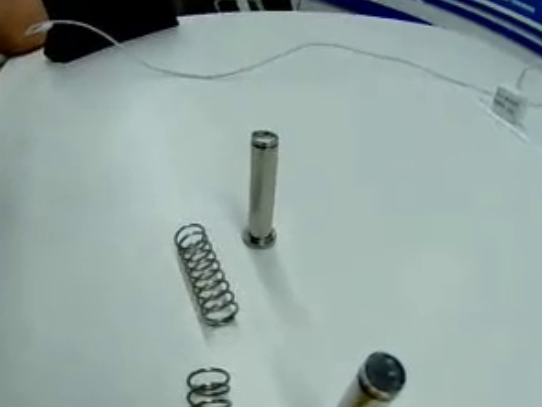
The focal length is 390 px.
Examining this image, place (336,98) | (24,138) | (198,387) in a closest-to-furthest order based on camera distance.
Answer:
(198,387) → (24,138) → (336,98)

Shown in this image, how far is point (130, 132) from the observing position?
0.283 m

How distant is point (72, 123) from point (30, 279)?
0.183 metres

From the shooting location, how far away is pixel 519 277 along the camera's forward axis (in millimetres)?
192

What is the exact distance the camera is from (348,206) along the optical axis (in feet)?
0.734

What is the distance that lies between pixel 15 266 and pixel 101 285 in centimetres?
5.6

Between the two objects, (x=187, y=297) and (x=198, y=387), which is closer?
(x=198, y=387)

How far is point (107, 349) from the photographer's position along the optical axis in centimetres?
13.8

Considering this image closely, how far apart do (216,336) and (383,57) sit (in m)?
0.483

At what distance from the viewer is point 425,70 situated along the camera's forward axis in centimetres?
49.3

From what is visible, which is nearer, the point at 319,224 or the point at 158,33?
the point at 319,224

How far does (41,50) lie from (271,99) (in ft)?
1.603

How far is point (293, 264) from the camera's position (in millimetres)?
184

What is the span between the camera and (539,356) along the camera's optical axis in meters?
0.150

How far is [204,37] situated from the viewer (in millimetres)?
535

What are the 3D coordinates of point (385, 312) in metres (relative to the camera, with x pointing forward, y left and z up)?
(0.164, -0.053, -0.047)

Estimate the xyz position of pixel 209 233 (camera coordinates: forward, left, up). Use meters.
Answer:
(0.196, 0.031, -0.015)

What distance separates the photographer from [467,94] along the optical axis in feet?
1.462

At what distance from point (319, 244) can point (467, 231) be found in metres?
0.100

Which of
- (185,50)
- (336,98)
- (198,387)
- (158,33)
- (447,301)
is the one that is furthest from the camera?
(158,33)

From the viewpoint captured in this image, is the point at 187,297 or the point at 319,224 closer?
the point at 187,297

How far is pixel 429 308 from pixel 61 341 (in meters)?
0.168

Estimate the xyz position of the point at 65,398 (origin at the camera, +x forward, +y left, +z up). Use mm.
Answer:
(117, 78, -72)
